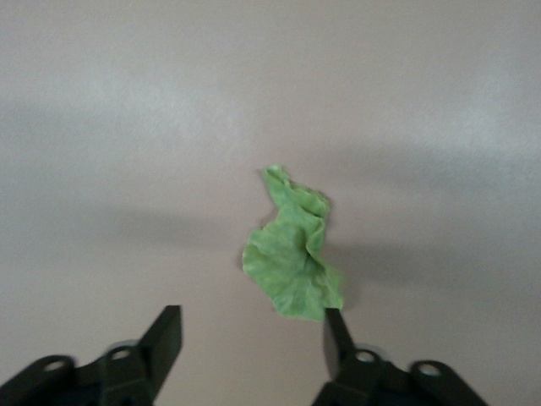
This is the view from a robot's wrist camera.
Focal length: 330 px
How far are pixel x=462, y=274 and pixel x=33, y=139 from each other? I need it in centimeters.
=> 41.8 centimeters
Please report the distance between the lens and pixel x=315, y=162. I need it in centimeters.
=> I'd say 29.1 centimeters.
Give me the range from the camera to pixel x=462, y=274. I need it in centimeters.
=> Depth: 30.5 centimeters.
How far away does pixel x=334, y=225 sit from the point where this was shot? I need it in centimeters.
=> 30.1 centimeters or so.
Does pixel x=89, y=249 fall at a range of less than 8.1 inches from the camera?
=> nope
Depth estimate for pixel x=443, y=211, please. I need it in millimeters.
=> 294 millimeters or so.
